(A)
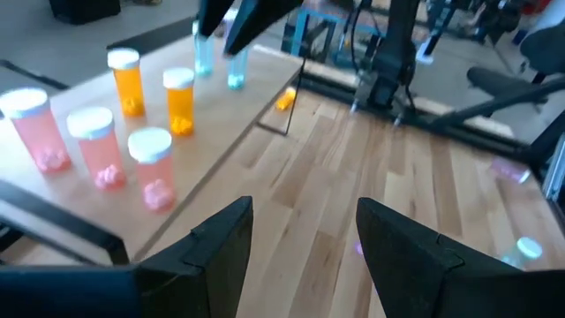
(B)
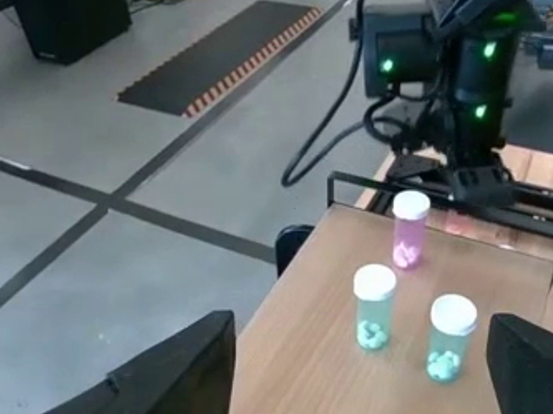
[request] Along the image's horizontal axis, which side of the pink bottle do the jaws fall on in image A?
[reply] right
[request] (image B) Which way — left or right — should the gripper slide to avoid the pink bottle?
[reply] left
